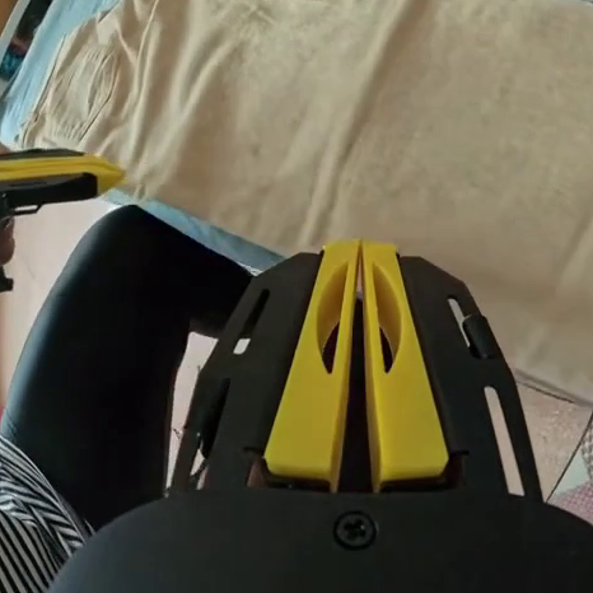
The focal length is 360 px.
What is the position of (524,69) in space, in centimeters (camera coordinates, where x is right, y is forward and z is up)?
(15.1, 17.6, 15.3)

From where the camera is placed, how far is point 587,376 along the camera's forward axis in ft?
0.537

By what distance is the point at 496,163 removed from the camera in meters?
0.190

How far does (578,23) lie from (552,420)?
0.797m

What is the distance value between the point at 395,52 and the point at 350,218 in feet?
0.441

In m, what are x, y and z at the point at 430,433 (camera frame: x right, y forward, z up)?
(0.025, 0.065, -0.028)

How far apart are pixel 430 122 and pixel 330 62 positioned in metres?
0.106

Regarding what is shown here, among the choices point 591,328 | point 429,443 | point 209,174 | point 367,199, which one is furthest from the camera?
point 209,174

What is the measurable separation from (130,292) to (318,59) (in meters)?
0.329

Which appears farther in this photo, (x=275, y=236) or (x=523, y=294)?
(x=275, y=236)

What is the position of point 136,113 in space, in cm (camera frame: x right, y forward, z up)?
(-20.4, 38.5, 21.5)

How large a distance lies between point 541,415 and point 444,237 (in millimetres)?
721

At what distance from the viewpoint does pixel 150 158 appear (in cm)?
35.3

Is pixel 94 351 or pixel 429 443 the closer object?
pixel 429 443

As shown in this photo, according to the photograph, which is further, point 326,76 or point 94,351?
point 94,351

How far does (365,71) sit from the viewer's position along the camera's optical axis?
233mm

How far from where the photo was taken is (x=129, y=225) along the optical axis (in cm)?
43.0

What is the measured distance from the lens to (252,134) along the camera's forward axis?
291 millimetres

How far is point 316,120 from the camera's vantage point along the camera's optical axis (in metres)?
0.255

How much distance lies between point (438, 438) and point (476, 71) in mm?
245

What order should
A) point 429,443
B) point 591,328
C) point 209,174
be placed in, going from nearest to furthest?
1. point 429,443
2. point 591,328
3. point 209,174

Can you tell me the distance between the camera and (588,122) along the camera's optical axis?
0.157 m

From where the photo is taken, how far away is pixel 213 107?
318 millimetres
